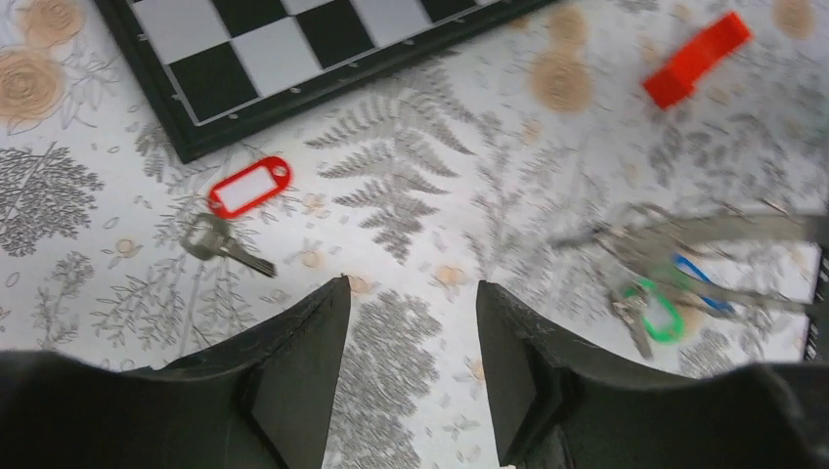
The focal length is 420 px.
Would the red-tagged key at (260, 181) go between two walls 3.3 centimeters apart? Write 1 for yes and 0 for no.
1
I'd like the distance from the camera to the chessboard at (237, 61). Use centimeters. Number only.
22.2
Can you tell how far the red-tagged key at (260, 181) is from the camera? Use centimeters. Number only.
23.7
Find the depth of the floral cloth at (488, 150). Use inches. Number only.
10.6
